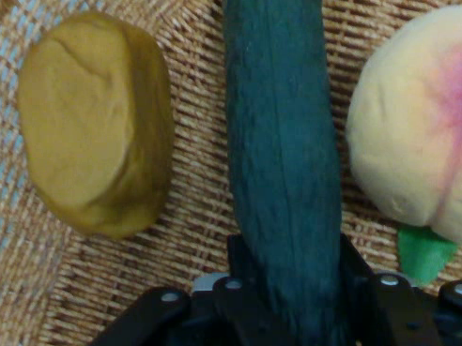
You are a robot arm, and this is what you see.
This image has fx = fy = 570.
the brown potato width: 6.0 centimetres
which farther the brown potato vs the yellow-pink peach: the brown potato
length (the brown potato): 8.6 centimetres
